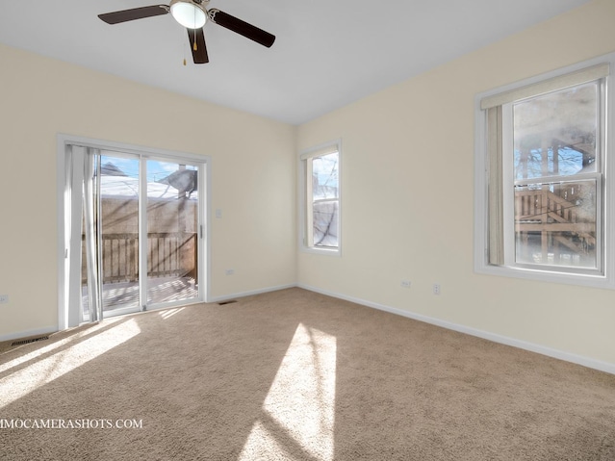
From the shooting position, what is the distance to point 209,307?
3.95 metres

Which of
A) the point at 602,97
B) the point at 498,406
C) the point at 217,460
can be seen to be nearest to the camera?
the point at 217,460

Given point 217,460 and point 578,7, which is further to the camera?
point 578,7

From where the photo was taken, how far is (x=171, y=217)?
3.99 m

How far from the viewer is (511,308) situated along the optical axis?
2.68 metres

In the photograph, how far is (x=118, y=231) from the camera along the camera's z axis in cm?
359

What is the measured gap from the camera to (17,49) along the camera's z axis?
2861 millimetres

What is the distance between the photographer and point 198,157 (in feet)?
13.4

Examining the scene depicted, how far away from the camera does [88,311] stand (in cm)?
336

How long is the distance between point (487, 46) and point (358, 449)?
11.7 feet

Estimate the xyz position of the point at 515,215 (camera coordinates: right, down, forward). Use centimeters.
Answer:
(202, -15, 276)

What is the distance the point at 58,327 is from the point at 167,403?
2.20 m

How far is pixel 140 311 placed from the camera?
12.3 feet

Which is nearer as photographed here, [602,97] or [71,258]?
[602,97]

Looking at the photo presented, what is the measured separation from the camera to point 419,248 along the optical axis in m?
3.39

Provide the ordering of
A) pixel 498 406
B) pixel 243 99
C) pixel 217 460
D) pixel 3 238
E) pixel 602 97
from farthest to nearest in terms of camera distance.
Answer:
pixel 243 99, pixel 3 238, pixel 602 97, pixel 498 406, pixel 217 460

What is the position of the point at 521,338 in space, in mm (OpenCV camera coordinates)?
(1977, 997, 2623)

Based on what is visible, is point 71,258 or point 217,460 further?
point 71,258

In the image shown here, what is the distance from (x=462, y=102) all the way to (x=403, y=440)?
10.1 ft

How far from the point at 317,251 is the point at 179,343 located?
2.57 meters

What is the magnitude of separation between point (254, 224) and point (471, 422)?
374 centimetres

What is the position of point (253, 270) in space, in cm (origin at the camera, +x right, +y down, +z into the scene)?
(-89, 66, 467)

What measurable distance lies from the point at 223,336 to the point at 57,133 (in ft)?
9.28
